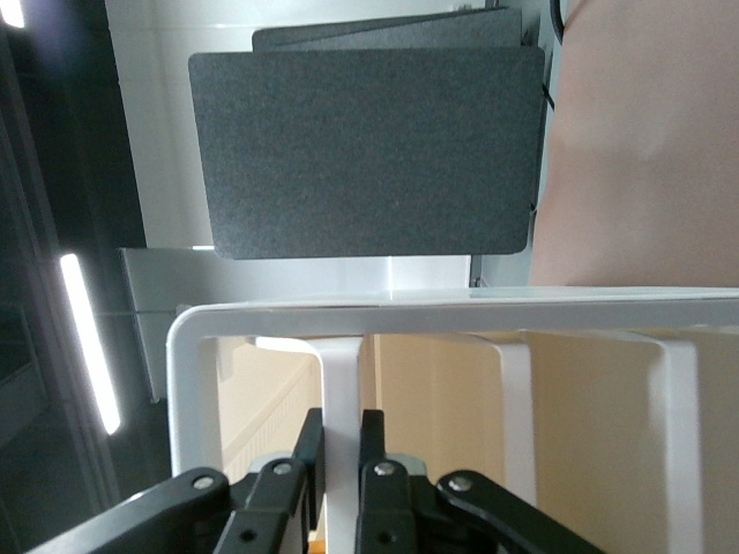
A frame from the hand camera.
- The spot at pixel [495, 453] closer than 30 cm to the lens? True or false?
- True.
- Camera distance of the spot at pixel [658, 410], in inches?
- Approximately 7.4 in.
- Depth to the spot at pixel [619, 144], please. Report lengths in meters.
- Approximately 0.390 m.
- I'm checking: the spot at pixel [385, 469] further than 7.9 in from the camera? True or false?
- False.
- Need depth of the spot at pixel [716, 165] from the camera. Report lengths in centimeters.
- Approximately 27.9 cm.
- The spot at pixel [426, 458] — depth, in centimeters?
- Approximately 25.2 cm.
